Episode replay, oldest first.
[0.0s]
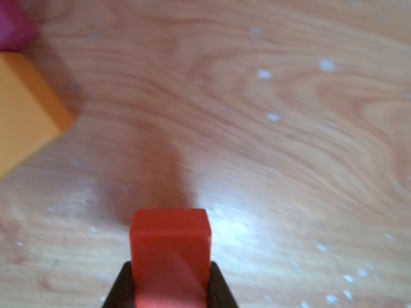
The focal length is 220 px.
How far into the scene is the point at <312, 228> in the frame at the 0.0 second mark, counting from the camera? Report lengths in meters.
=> Approx. 0.13 metres
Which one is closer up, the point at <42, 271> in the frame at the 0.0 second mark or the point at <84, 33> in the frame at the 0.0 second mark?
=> The point at <84, 33> in the frame at the 0.0 second mark
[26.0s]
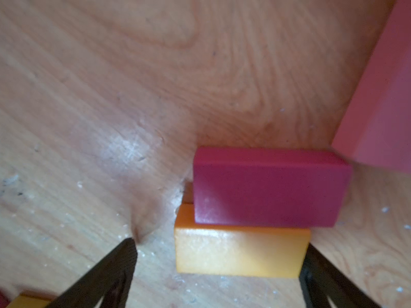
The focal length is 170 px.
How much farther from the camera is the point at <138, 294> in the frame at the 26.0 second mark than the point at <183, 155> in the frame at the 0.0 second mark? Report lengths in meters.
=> 0.02 metres
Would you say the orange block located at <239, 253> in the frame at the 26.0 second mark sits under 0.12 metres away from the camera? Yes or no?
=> Yes
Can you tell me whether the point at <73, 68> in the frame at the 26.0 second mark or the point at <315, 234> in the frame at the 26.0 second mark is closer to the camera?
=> The point at <73, 68> in the frame at the 26.0 second mark
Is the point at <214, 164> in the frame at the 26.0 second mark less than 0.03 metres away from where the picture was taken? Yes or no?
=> No
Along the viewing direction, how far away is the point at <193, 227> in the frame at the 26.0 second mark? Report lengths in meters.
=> Approx. 0.08 metres
